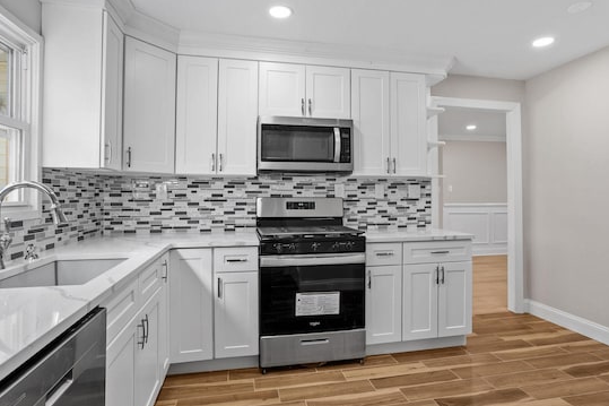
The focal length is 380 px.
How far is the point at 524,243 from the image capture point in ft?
12.5

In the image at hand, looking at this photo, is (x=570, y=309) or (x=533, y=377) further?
(x=570, y=309)

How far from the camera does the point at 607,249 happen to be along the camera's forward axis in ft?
9.90

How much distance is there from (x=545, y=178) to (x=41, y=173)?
4.03 metres

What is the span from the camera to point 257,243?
2.63 meters

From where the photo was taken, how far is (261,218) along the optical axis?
3194 mm

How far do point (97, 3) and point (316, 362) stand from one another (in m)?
2.63

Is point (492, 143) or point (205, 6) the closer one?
point (205, 6)

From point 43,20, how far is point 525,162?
13.4 ft

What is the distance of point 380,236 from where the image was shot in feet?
9.51

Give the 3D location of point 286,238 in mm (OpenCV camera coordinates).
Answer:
(-121, 240, 2630)

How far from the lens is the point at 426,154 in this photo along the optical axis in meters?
3.30

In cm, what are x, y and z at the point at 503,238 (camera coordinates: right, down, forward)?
(394, 69, 749)

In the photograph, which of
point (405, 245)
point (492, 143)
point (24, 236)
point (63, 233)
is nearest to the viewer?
point (24, 236)

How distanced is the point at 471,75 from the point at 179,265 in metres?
3.18

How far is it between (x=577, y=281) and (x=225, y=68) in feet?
11.3

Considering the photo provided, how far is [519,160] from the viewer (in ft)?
12.5

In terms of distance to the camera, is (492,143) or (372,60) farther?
(492,143)

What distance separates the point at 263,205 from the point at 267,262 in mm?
692

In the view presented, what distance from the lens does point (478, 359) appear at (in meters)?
2.79

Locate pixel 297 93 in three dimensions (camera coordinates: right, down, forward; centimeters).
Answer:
(-5, -87, 304)

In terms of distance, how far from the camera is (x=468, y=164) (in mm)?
7792

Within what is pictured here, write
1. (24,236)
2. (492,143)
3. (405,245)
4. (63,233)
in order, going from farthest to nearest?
(492,143)
(405,245)
(63,233)
(24,236)
